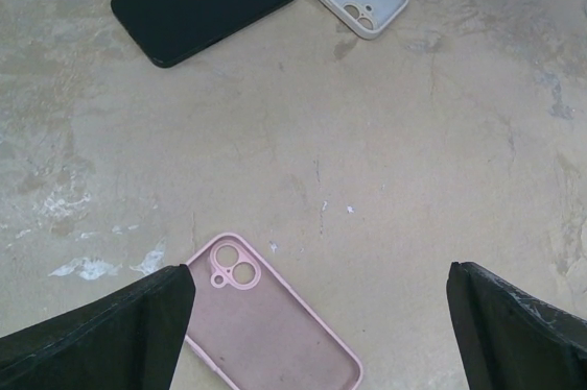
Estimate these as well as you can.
Q: How far apart are the fingertips and the pink case located at (272,344)? Report lengths in mm. Roughly is fine. Just the number.
A: 201
